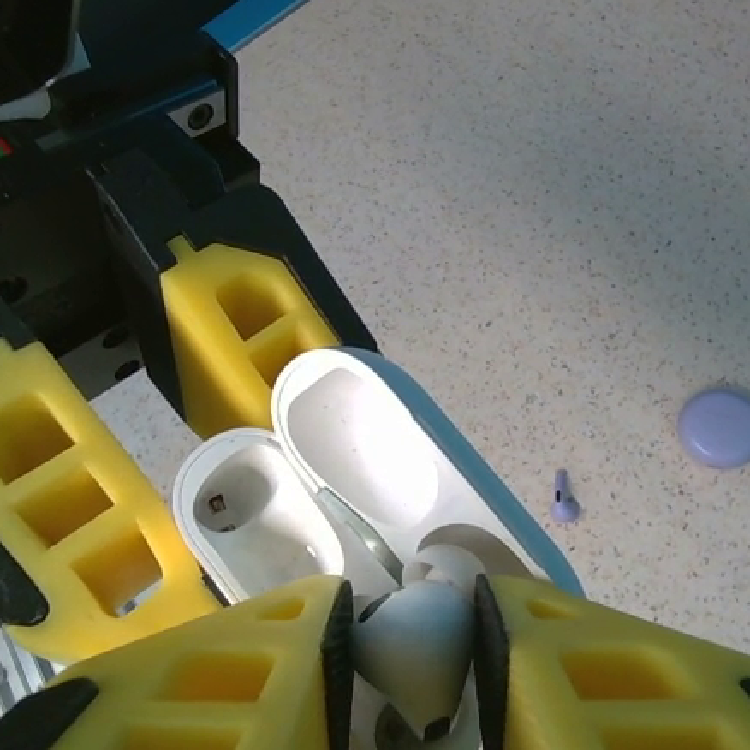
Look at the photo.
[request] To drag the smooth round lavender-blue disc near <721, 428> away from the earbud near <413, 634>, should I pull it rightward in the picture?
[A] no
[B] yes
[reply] B
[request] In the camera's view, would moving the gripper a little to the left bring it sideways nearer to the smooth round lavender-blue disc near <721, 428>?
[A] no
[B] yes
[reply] A
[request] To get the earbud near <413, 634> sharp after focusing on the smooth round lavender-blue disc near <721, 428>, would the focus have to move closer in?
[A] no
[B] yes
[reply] B
